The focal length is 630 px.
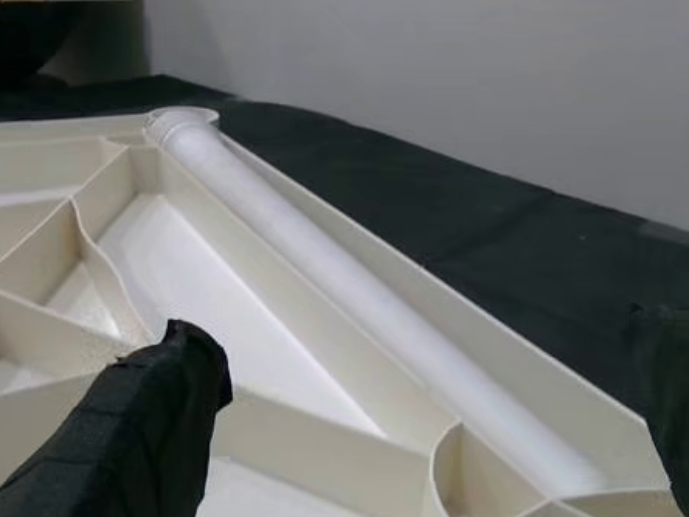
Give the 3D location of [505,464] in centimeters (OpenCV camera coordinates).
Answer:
(4.8, 6.2, 18.4)

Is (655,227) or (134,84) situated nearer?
(655,227)

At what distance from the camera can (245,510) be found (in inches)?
7.78

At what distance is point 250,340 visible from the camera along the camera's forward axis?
0.881 feet

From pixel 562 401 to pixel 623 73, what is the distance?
0.38 meters

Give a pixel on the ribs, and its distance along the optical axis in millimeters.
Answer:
(317, 309), 271 millimeters

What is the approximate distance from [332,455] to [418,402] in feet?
0.12

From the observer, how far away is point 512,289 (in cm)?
33.6

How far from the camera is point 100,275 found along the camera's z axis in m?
0.30

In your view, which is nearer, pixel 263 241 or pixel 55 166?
pixel 263 241

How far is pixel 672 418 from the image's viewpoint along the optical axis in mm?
84

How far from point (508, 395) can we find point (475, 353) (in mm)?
22

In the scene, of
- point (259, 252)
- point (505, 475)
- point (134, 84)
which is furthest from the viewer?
point (134, 84)

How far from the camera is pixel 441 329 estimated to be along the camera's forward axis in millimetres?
251

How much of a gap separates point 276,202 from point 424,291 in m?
0.12

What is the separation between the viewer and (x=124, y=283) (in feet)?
1.00

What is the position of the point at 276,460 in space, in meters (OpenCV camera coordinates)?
(-0.023, 0.068, 0.210)

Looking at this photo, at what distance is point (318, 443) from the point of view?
8.08 inches
